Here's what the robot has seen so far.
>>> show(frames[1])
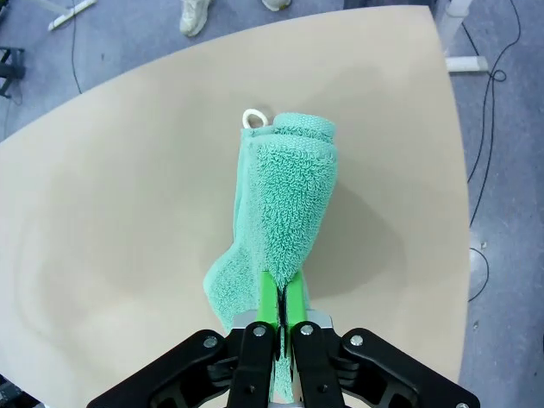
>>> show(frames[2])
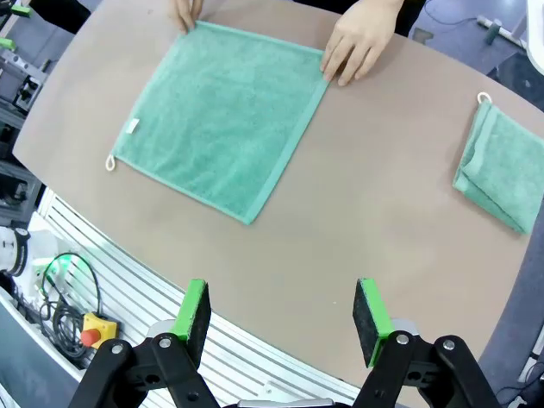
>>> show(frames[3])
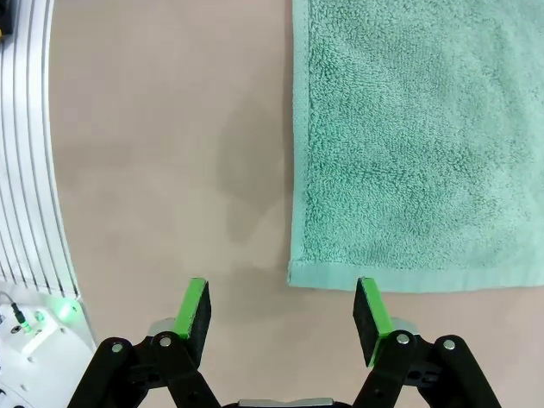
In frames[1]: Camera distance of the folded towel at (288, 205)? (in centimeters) Depth: 13.9 centimetres.
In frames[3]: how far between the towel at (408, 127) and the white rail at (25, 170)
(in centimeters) My estimate is 42.2 centimetres.
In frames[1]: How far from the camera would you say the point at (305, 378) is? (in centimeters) Close to 7.8 centimetres.
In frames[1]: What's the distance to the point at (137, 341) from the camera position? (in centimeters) Depth: 36.2 centimetres.
